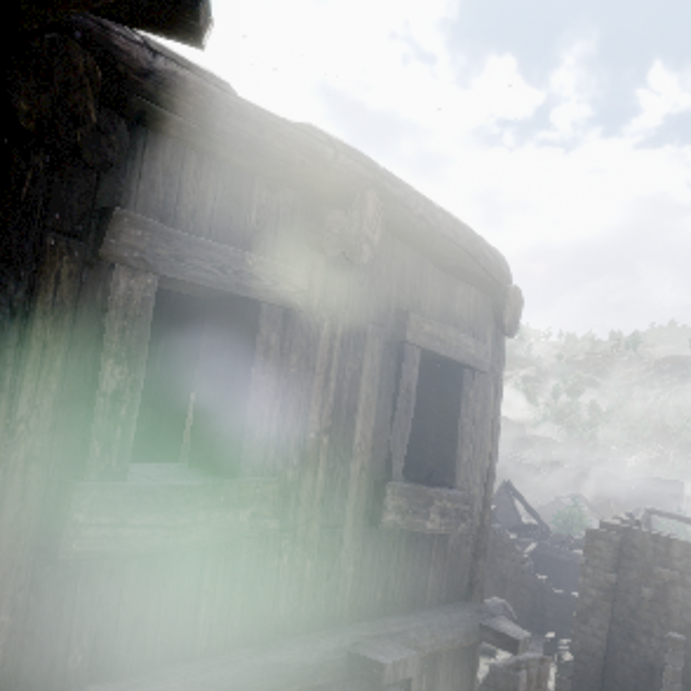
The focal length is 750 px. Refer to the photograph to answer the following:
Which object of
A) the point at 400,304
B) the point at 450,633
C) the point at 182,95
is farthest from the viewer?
the point at 450,633

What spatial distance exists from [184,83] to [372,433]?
8.07ft

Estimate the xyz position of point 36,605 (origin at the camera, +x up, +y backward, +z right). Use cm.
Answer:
(-103, -291, -123)

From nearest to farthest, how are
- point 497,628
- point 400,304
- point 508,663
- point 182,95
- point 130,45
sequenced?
point 130,45
point 182,95
point 400,304
point 497,628
point 508,663

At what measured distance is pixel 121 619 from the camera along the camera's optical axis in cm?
325

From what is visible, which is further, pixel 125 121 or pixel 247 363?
pixel 247 363

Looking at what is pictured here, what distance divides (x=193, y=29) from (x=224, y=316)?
1702 mm

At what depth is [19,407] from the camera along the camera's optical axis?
282 cm

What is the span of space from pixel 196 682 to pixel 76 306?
6.02ft

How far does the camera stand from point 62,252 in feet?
9.69

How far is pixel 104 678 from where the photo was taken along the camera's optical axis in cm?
319

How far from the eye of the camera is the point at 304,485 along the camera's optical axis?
14.1 feet

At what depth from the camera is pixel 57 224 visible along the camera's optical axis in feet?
9.62

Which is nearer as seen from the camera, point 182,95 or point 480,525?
point 182,95

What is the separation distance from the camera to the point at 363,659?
4.43 m

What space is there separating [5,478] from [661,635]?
30.5 metres

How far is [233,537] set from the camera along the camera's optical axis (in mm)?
3711

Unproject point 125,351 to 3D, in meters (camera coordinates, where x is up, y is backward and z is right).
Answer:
(-0.02, -3.16, -0.95)

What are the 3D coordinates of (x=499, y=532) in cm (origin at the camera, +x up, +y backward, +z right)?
(-1028, -4281, 832)

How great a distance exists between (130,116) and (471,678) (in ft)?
16.5

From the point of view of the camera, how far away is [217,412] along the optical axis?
12.8 ft

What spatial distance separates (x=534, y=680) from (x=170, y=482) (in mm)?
10205

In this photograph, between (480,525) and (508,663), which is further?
(508,663)
